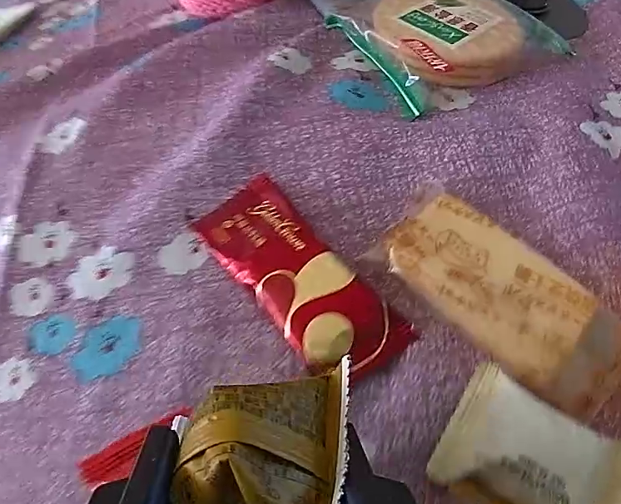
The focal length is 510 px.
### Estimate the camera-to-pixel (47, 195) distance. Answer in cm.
20.3

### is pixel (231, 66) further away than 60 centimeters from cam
No.

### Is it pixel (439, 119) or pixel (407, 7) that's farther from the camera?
pixel (407, 7)

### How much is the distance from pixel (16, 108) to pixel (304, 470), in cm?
26.2

